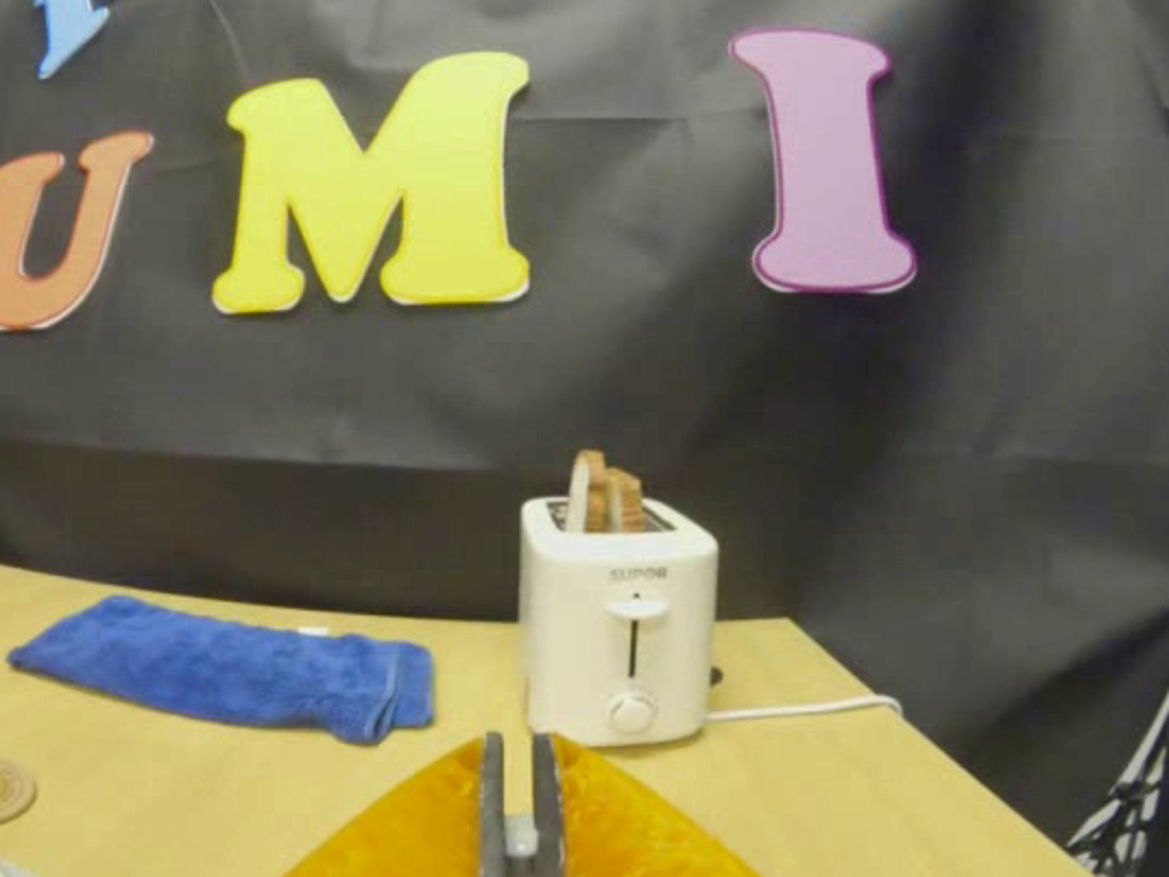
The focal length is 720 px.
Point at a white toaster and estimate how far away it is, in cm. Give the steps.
Pixel: (611, 583)
Endpoints: (521, 620), (711, 625)
Apparent size = √((711 - 521)² + (625 - 620)²) = 190 px
Actual size ≈ 12.5 cm
Depth = focal length · actual size / apparent size = 720 · 12.5 / 190 = 47.4 cm
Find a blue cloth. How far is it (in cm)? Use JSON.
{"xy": [223, 670], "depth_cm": 54.6}
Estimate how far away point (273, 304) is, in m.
0.71
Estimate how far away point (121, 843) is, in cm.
31.4
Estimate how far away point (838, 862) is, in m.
0.29
